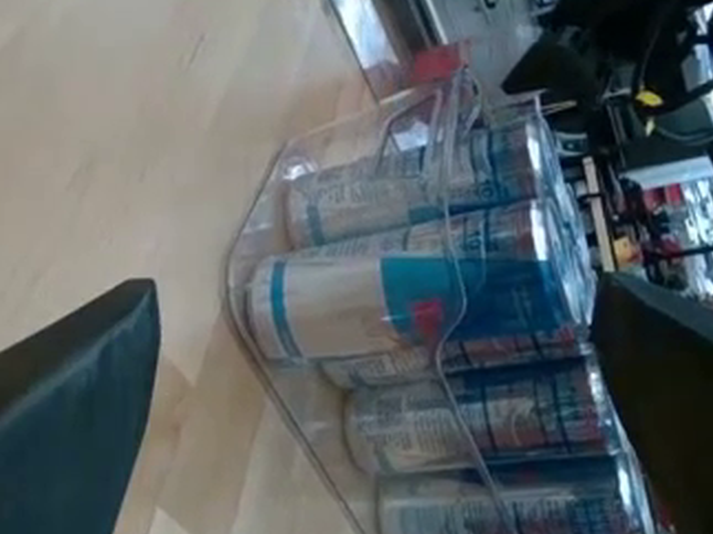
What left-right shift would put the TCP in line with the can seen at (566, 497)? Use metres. right by 0.117
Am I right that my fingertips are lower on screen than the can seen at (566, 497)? no
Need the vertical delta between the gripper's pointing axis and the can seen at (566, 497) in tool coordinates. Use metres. down by 0.210
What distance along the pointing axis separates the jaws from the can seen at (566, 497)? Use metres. 0.179
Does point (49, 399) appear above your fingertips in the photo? no
